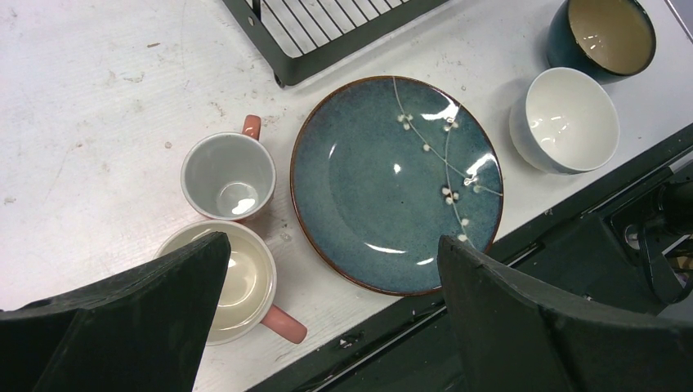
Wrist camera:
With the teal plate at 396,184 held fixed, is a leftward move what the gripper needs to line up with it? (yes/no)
No
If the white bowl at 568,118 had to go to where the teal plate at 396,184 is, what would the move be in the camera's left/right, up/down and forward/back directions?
21.1 cm to the left, 8.0 cm down and 6.1 cm back
